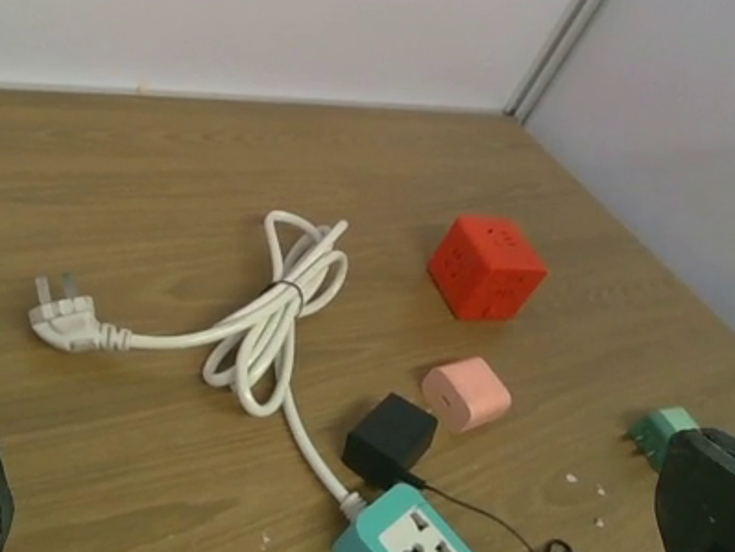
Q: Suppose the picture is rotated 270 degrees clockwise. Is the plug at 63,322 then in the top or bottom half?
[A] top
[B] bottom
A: [B]
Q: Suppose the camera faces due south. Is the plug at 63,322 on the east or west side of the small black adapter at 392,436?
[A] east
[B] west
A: [A]
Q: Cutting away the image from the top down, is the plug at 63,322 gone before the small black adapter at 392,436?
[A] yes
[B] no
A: [A]
